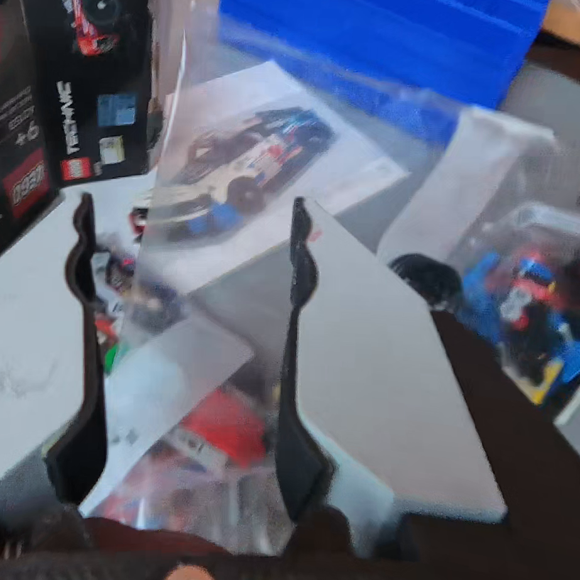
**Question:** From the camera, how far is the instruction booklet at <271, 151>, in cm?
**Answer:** 26 centimeters

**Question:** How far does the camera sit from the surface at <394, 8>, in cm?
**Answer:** 61 centimeters

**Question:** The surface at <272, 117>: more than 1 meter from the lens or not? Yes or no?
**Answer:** no

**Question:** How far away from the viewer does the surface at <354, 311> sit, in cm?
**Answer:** 10 centimeters

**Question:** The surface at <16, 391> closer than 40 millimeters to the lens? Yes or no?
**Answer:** no

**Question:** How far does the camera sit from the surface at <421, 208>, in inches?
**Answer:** 8 inches

